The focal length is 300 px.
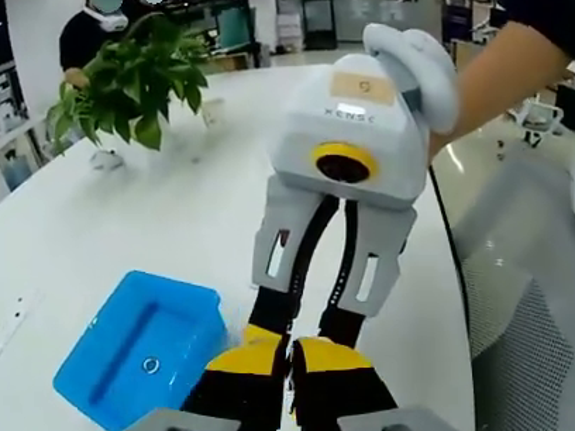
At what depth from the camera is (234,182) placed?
545 millimetres

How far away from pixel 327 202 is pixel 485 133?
10.315ft

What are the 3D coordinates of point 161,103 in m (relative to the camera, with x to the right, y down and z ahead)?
(-0.259, -0.229, 0.543)

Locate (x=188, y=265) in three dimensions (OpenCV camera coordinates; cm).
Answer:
(-13.3, 6.8, 38.1)

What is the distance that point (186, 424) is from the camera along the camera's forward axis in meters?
0.05

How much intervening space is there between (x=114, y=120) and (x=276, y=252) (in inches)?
19.73

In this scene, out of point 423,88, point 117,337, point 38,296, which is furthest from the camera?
point 38,296

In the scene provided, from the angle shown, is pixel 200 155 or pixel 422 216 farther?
pixel 200 155

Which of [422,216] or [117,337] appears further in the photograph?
[422,216]

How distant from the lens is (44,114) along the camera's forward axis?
6.993 ft

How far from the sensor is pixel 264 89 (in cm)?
115.2

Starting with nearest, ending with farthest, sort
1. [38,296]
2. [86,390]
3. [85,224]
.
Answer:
[86,390] < [38,296] < [85,224]

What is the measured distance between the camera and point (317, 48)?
222.62 inches

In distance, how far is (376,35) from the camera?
0.12 m

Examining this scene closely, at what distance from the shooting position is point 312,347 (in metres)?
0.11

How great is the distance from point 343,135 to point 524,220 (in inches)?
12.39

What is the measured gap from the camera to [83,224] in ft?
1.59

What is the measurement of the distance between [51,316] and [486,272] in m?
0.60

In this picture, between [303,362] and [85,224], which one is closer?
[303,362]

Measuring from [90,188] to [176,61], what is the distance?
363mm

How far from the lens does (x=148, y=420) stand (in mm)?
51

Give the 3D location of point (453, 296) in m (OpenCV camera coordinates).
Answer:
(0.189, 0.094, 0.295)

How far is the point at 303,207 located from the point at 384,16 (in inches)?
255.32
